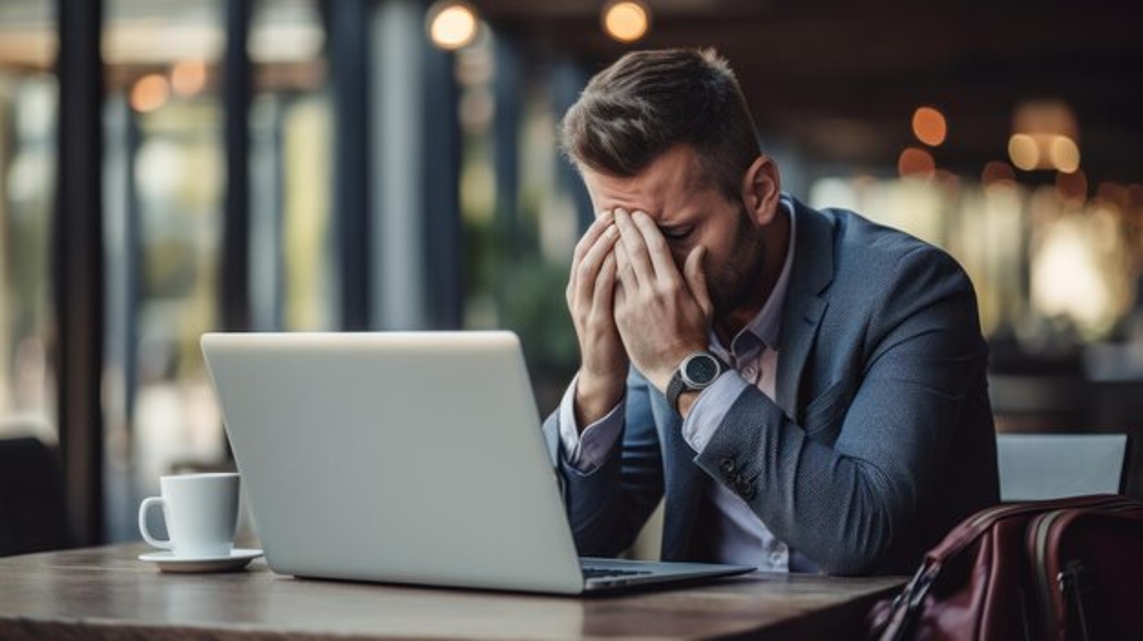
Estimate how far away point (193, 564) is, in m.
3.066
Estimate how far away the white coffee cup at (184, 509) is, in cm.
309.3
